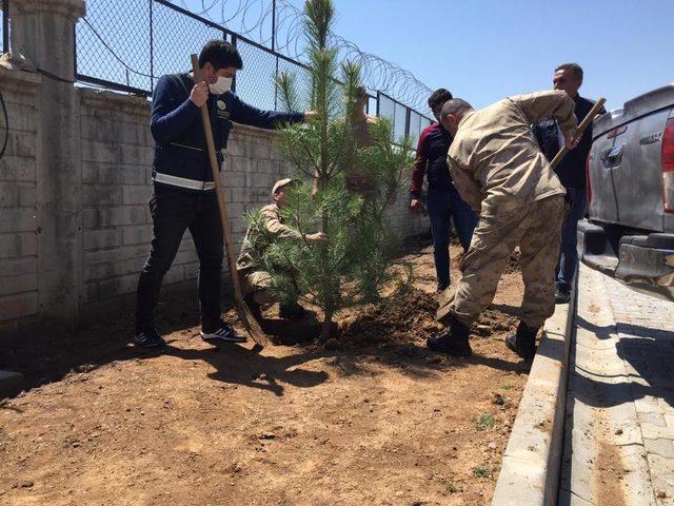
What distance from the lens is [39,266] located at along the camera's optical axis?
13.2ft

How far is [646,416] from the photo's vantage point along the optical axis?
10.5 feet

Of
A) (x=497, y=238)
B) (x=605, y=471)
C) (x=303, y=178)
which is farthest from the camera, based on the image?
(x=303, y=178)

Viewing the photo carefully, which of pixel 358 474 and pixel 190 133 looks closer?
pixel 358 474

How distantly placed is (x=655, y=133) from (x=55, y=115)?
12.5 ft

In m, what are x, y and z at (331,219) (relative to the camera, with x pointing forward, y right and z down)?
(3.76, -0.04, -0.21)

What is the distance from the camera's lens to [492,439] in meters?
2.57

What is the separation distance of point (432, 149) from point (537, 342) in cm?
183

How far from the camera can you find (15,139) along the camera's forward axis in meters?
3.81

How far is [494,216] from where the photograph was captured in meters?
3.34

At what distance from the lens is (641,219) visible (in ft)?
10.8

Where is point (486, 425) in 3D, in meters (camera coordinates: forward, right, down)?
(2.71, 0.70, 0.80)

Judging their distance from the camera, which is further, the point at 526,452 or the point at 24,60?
the point at 24,60

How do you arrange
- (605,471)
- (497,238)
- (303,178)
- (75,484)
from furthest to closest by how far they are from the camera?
(303,178) > (497,238) > (605,471) > (75,484)

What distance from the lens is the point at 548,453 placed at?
2.34 metres

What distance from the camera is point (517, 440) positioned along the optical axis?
2.42m

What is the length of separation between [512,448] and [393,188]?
6.78ft

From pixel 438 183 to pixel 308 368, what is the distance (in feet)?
7.13

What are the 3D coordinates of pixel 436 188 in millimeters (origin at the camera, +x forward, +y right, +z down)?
(4938, 847, -551)

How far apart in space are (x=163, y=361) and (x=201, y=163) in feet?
4.08

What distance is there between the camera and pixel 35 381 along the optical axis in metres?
3.33

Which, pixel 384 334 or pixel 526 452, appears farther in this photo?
pixel 384 334

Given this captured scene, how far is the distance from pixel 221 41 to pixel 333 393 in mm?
2223
